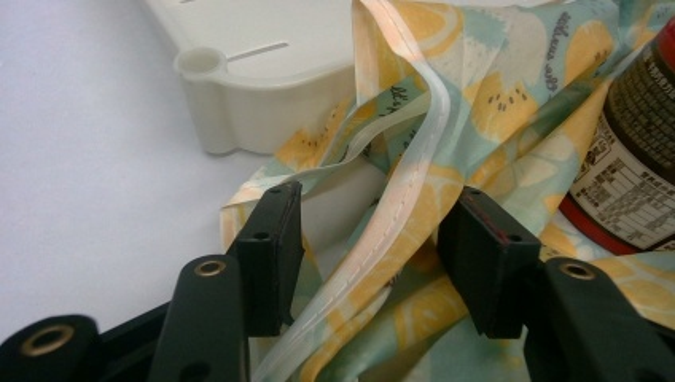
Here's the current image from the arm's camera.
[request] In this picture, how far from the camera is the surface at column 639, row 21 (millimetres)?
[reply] 128 millimeters
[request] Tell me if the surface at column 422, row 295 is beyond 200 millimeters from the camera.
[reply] no
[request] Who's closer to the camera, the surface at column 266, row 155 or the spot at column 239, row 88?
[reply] the spot at column 239, row 88
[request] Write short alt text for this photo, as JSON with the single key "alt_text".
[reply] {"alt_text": "Black gripper jaws on either side of a crumpled fruit-print cloth, with a white object and a dark labelled container nearby on a pale surface."}
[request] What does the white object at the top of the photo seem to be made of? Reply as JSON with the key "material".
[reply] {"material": "plastic"}
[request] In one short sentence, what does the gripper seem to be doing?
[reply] It seems to be reaching for or grasping a patterned piece of fabric.
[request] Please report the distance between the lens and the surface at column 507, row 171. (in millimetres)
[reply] 104 millimeters
